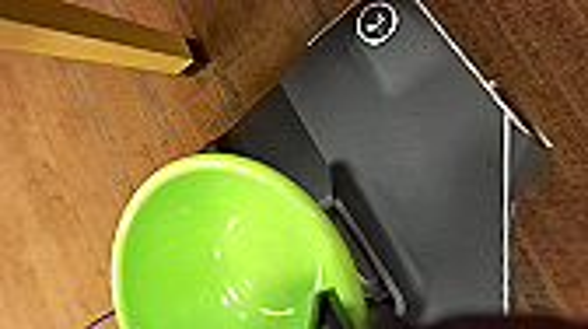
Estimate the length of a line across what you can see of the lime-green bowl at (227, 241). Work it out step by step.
Physical size: about 10.2 cm
Endpoints: (117, 241), (341, 241)
Apparent size = 341 - 117 = 224 px
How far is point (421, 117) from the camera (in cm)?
40.2
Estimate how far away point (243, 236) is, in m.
0.163
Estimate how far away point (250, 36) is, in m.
0.840
